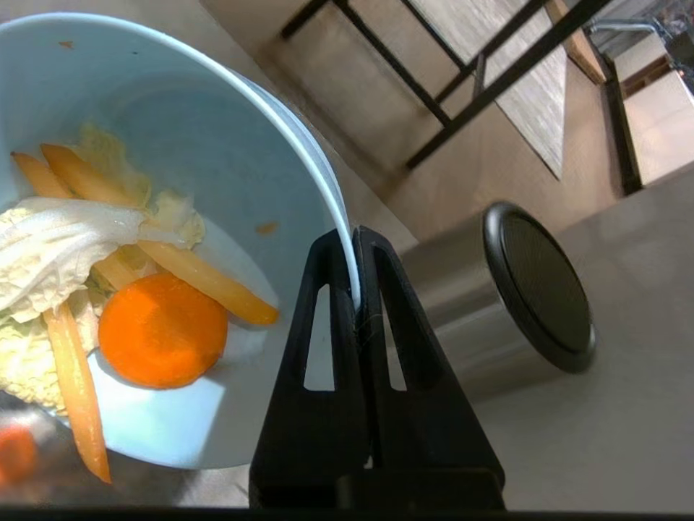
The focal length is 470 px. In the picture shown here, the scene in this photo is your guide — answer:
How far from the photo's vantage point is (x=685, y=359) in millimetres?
511

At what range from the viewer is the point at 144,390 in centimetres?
16.4

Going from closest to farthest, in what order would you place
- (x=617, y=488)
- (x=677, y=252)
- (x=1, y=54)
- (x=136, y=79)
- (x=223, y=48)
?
(x=1, y=54) → (x=136, y=79) → (x=617, y=488) → (x=677, y=252) → (x=223, y=48)

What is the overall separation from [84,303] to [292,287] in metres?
0.071

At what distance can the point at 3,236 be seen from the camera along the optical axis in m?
0.131

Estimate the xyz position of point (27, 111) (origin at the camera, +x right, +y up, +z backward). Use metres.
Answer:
(-0.089, 0.042, -0.125)

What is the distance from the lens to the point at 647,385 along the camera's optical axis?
51.6 centimetres

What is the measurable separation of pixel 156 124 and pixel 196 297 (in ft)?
0.195

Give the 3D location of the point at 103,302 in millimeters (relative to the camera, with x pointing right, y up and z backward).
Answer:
(-83, -14, -155)

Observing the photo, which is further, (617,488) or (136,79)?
(617,488)

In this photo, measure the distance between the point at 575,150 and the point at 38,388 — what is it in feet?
7.491

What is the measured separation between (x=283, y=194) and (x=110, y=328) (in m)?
0.073

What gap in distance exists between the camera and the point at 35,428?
33.2 centimetres

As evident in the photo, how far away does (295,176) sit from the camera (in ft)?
0.475

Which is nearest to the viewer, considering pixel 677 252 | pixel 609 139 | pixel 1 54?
pixel 1 54

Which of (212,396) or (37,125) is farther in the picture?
(212,396)

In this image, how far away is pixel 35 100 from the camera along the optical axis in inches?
4.83

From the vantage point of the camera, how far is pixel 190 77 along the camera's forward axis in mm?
132

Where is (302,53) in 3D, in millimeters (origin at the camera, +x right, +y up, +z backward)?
(-106, 488, -1109)

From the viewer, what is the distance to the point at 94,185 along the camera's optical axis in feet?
0.478

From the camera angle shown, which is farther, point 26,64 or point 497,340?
point 497,340

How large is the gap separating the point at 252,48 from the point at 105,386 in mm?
979

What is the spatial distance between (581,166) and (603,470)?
185.9cm
